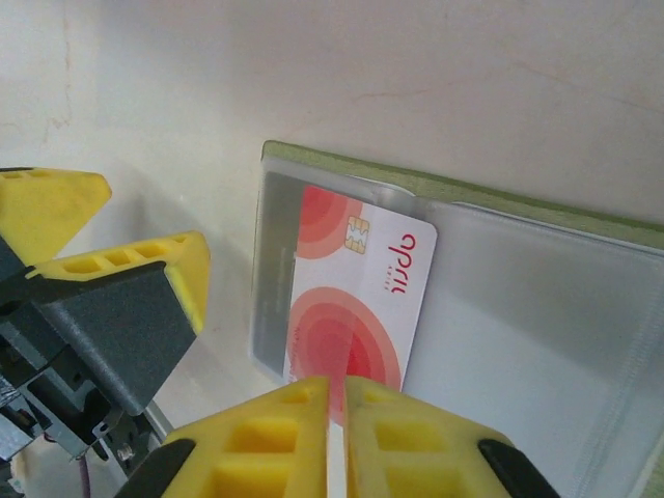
- Is the camera more than 12 cm away from the spot at pixel (107, 197)? True or false?
- true
- Between the spot at pixel (278, 29) and the spot at pixel (578, 28), which is further from where the shot was taken?
- the spot at pixel (278, 29)
- please estimate depth for the spot at pixel (272, 103)
- 16.6 cm
- Is it the spot at pixel (214, 142) or the spot at pixel (415, 327) that's farther from the camera?
- the spot at pixel (214, 142)
- Tell me the distance between the camera and the spot at pixel (568, 467).
- 11.2 cm
- What's the distance between the spot at pixel (278, 29) and the spot at pixel (578, 28)?
- 10.5 cm
